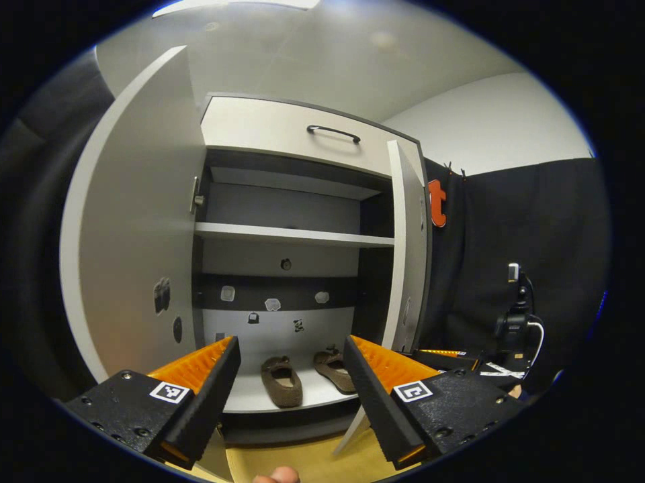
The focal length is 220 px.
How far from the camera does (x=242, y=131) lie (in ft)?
1.092

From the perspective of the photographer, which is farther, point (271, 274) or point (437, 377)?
point (271, 274)

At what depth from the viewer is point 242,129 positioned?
33.3cm

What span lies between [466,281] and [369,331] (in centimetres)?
70.8

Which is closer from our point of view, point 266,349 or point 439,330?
point 266,349

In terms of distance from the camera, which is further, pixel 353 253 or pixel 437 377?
pixel 353 253

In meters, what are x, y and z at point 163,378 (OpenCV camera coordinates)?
(-0.073, 0.077, 0.061)

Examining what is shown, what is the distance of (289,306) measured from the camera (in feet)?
1.985

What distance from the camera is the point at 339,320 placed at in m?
0.663

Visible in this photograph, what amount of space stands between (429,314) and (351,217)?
2.412 ft

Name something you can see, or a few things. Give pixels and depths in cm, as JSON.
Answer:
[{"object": "shoe cabinet", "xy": [292, 127], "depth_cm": 37.1}]

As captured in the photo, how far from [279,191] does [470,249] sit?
100.3cm

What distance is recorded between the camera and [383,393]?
0.070m

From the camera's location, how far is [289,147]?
1.197 feet

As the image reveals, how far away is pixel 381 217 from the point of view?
2.038ft

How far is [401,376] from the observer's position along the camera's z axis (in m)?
0.085

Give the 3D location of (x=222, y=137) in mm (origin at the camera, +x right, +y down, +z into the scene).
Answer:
(-174, -217, 317)

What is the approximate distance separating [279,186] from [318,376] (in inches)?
24.98
